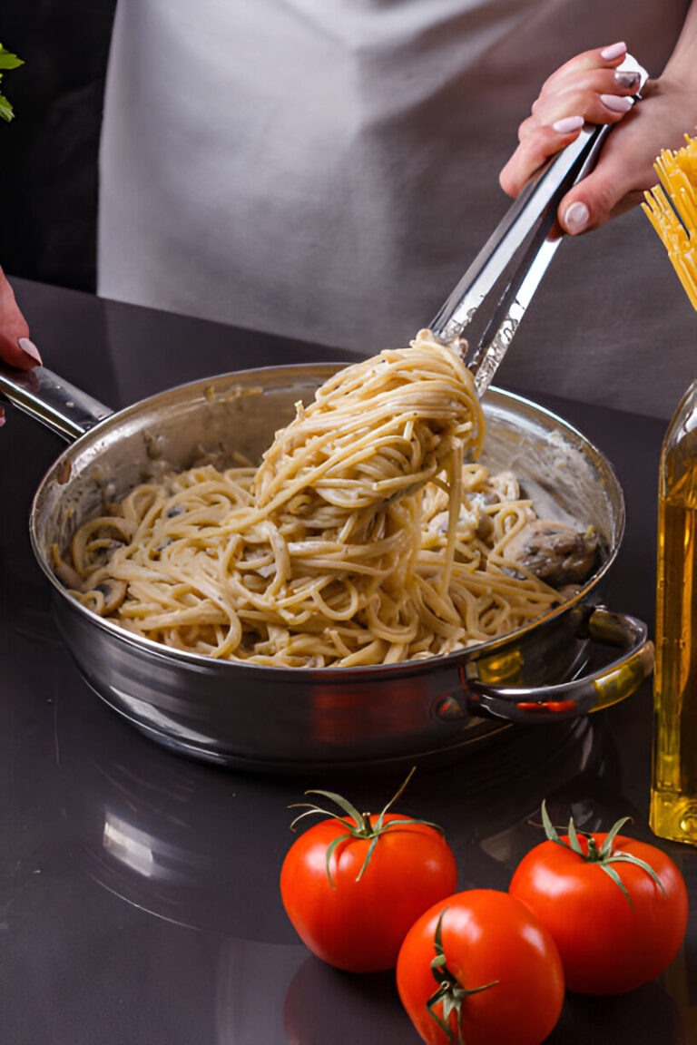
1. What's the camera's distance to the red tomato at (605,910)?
It's 63.3 centimeters away.
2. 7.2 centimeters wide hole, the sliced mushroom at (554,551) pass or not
yes
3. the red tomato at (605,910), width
About 6.6 centimeters.
